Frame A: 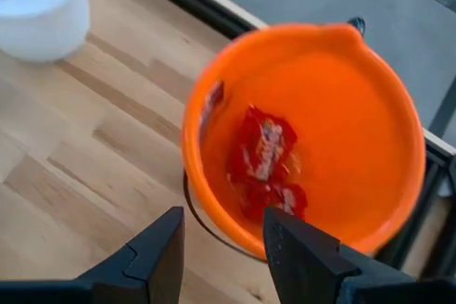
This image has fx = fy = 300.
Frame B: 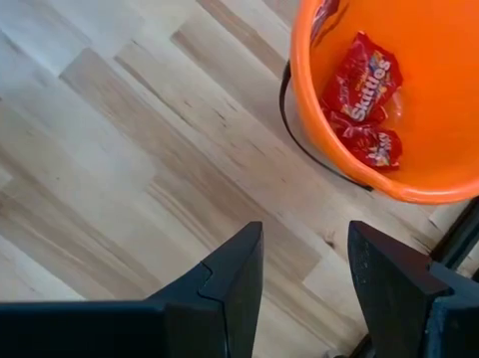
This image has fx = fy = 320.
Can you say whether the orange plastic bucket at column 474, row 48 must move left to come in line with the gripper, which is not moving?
yes
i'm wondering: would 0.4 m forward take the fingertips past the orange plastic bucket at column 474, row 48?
yes
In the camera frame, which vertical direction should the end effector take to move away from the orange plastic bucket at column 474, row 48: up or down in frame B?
down
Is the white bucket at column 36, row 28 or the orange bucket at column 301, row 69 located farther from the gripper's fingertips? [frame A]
white bucket
